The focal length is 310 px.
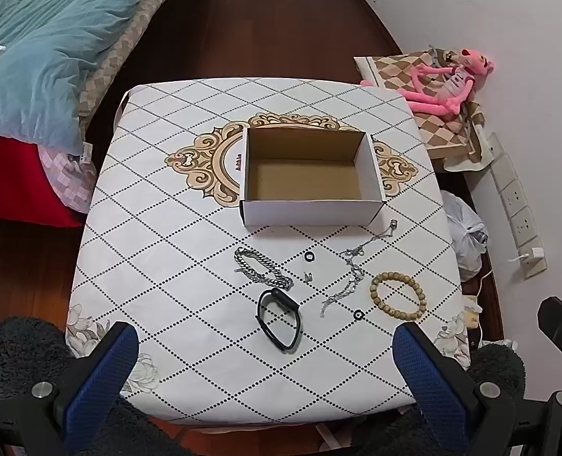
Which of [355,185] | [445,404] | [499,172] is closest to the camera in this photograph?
[445,404]

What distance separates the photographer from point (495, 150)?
767 mm

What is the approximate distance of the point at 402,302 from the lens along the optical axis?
39.1 centimetres

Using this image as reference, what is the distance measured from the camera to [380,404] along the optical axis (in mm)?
334

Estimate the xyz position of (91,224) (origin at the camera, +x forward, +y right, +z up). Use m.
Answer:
(0.408, -0.287, 0.007)

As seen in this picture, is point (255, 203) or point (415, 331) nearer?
point (415, 331)

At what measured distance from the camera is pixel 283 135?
43.7cm

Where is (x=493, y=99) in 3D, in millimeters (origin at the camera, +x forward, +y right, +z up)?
(732, 662, 397)

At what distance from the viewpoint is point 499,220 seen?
774mm

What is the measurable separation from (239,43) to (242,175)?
131.6 centimetres

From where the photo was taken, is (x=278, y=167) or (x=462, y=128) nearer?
(x=278, y=167)

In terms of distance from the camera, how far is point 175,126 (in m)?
0.500

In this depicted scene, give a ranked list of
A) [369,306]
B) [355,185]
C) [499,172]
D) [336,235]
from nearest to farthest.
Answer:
[369,306] < [336,235] < [355,185] < [499,172]

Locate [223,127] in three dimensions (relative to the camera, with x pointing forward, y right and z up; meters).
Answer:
(0.503, -0.096, 0.172)

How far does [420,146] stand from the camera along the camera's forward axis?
515 millimetres

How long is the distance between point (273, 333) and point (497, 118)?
89.6 centimetres

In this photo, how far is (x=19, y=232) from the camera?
2.820 ft

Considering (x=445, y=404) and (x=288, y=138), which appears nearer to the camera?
(x=445, y=404)

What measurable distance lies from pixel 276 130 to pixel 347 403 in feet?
1.237

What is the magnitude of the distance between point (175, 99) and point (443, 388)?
0.597 m

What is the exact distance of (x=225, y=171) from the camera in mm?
463

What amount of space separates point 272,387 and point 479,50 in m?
1.097

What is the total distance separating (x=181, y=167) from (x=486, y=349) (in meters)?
0.560
